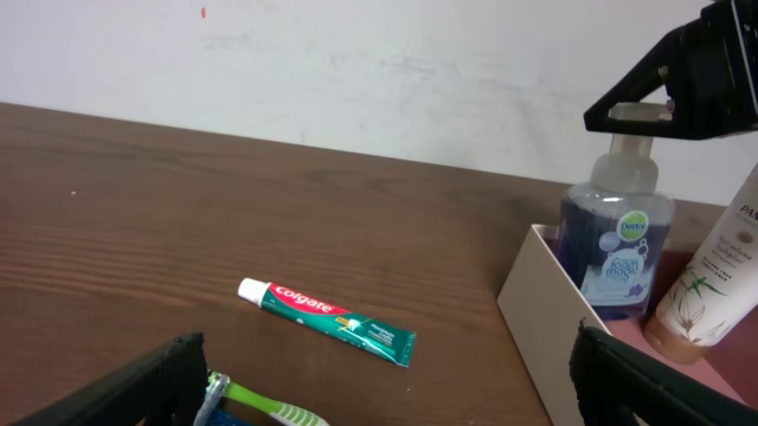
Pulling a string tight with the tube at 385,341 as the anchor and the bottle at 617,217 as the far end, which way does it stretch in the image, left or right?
right
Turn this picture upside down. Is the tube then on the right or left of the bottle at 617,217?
right
